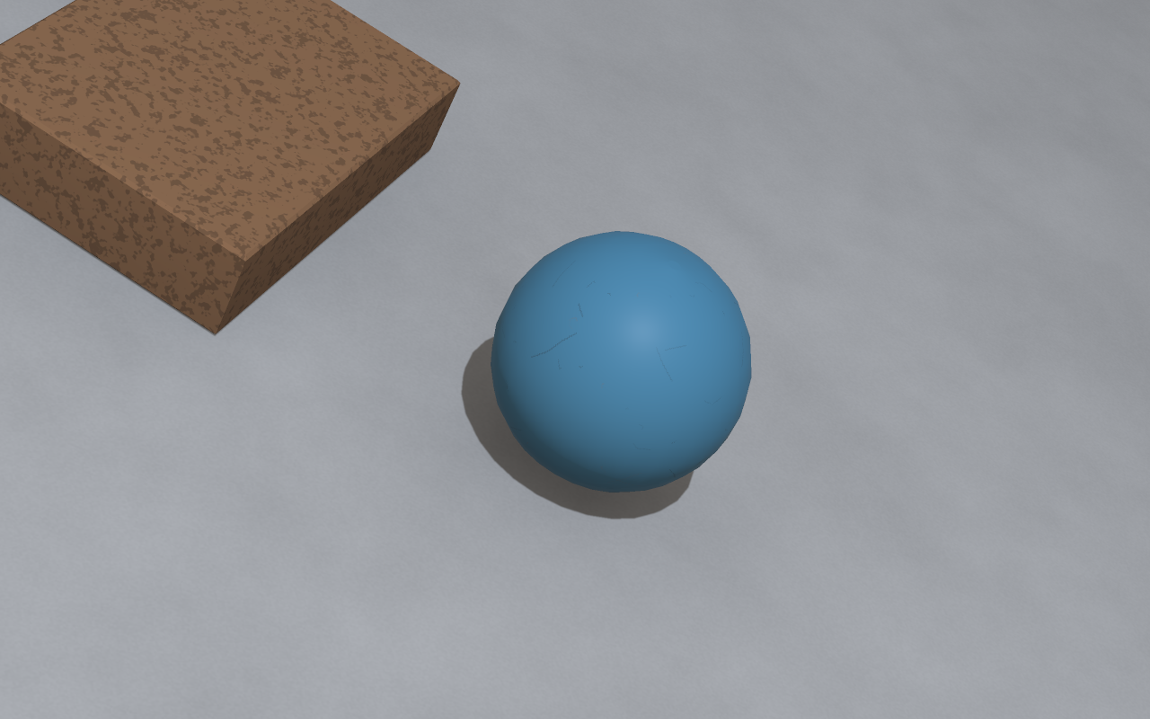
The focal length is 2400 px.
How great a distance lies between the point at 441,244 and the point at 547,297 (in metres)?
0.081

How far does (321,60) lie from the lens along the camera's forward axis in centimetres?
57.3

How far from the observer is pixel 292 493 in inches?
19.39

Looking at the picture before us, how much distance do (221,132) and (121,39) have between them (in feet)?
0.115

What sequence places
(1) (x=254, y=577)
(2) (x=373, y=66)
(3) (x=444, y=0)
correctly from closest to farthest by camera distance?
(1) (x=254, y=577)
(2) (x=373, y=66)
(3) (x=444, y=0)

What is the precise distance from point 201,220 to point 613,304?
90mm

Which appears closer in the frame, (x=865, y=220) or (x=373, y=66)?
(x=373, y=66)

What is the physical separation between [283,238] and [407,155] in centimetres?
6.9

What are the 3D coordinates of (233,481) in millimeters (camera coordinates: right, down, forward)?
(-70, 25, 488)

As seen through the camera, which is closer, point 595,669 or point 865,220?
point 595,669

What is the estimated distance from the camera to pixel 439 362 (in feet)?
1.783

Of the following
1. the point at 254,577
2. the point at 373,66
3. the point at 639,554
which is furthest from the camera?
the point at 373,66

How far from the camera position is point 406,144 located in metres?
0.577

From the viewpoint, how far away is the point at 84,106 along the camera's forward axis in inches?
20.57

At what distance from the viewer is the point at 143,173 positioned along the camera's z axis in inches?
20.21

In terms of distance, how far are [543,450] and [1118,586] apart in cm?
16.2

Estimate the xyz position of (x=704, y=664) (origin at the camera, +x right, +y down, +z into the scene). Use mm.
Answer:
(27, 64, 504)

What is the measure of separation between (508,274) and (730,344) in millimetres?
90

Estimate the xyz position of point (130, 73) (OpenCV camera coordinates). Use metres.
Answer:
(-0.100, -0.064, 0.539)

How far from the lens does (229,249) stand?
0.507 m

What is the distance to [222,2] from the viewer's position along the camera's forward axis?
0.575m

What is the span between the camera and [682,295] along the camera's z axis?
50.0cm

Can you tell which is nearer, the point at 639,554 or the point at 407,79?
the point at 639,554
